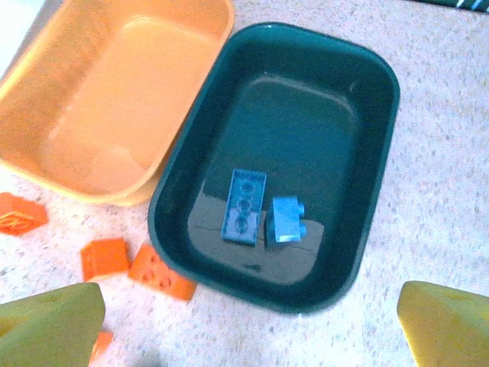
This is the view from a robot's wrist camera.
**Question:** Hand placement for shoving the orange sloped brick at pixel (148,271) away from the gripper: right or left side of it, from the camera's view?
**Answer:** Right

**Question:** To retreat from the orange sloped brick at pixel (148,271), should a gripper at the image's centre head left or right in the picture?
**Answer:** Right

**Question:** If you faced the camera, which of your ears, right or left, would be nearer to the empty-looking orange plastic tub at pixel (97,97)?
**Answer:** Right

